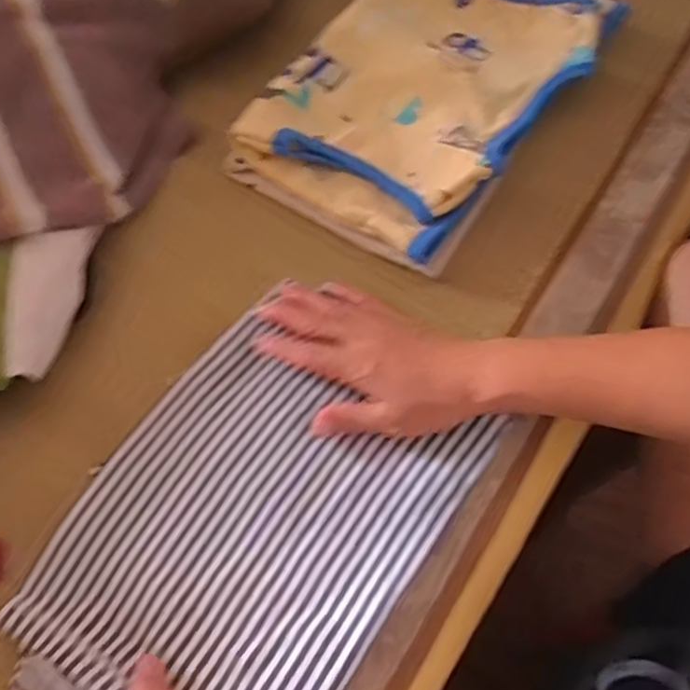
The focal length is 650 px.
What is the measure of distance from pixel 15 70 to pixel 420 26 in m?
0.354

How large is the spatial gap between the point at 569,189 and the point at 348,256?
0.197 metres

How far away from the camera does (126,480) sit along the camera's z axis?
1.452 ft

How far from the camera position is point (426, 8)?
0.612 metres

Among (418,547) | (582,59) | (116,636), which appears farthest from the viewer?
(582,59)

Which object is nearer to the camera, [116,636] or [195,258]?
[116,636]

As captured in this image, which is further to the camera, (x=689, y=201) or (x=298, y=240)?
(x=689, y=201)

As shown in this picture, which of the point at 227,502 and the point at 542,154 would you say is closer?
the point at 227,502

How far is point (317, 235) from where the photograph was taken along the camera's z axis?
54.0cm

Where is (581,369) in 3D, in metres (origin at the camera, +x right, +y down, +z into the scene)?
(0.146, 0.015, 0.421)

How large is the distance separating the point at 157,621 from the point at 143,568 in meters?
0.035

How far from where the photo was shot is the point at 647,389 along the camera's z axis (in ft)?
1.352

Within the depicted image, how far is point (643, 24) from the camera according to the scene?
0.642 meters

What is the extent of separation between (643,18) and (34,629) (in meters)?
0.726

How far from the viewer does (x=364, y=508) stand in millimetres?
446

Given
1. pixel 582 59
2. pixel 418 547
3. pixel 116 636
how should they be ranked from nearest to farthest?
pixel 116 636
pixel 418 547
pixel 582 59

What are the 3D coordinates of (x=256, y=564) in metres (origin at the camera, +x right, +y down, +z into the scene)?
(-0.059, 0.144, 0.428)

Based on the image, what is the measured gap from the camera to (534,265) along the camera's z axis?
0.544 meters

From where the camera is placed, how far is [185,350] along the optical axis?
0.497m

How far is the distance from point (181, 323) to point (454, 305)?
21.6 centimetres

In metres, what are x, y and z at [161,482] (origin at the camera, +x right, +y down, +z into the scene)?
(-0.128, 0.095, 0.446)

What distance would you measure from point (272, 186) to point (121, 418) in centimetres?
22.9

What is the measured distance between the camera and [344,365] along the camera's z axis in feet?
1.491
